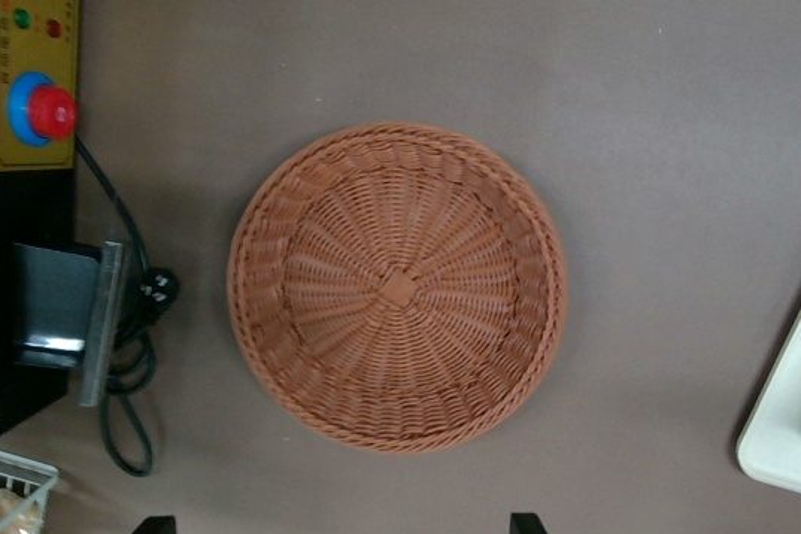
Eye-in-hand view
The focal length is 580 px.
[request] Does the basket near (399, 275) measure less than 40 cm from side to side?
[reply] Yes
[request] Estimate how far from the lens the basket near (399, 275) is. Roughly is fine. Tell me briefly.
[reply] 53 cm from the camera.
